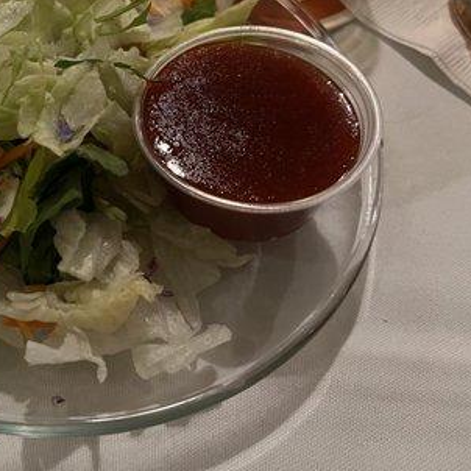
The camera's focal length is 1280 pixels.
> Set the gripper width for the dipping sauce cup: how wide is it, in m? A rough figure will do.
0.07 meters
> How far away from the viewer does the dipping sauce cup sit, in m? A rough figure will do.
0.38 meters
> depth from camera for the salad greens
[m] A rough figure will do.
0.38 meters
